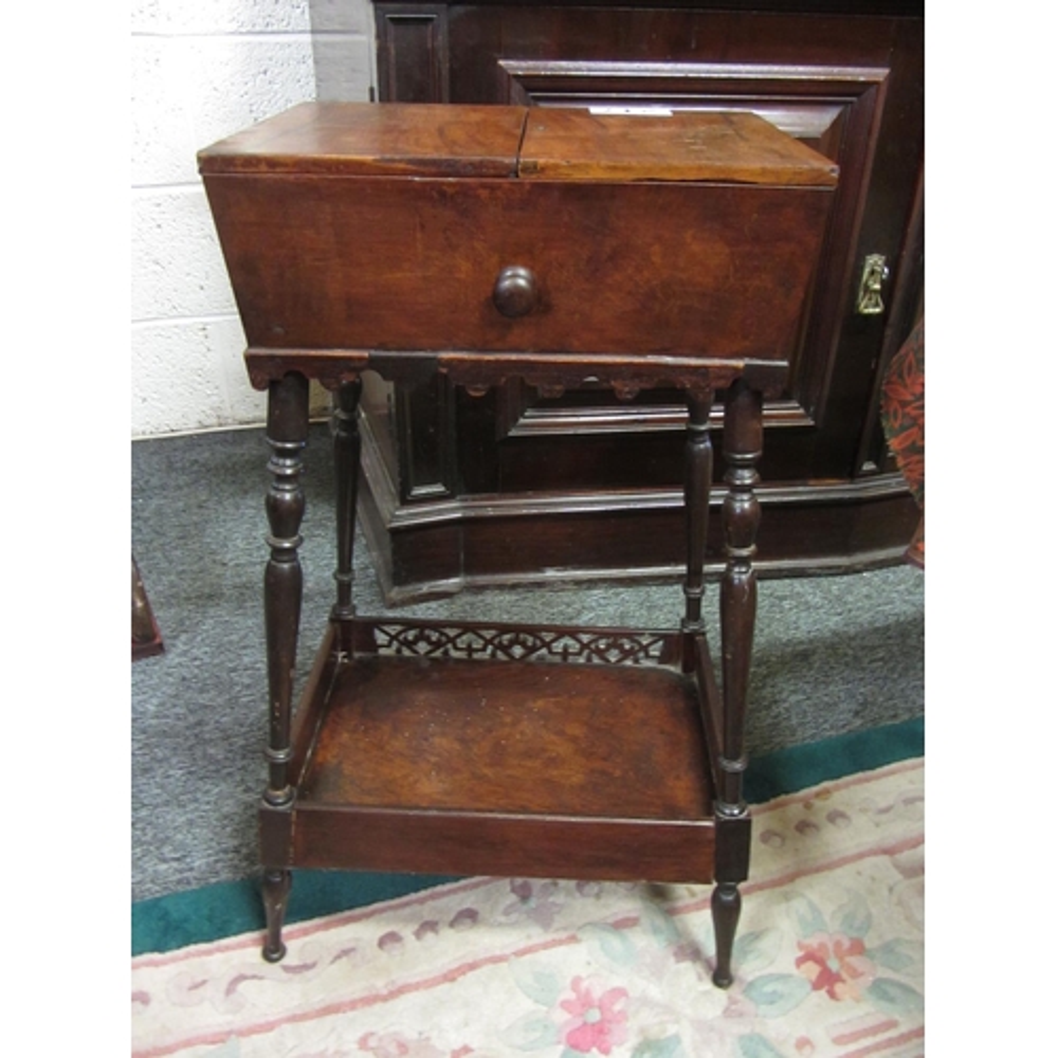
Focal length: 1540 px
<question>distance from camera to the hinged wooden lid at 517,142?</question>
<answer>Depth: 1.2 m.</answer>
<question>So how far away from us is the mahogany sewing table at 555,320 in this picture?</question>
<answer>It's roughly 1.2 m from the lens.</answer>
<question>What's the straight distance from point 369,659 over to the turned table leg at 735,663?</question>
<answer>~0.4 m</answer>
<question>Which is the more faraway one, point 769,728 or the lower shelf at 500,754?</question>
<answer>Point 769,728 is further away.</answer>
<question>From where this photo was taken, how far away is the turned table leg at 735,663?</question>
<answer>About 1.3 m from the camera.</answer>
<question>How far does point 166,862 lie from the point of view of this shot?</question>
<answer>1.5 m or so.</answer>
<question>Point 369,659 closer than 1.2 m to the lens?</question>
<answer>no</answer>
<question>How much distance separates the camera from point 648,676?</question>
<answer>Point 648,676 sits about 1.6 m away.</answer>
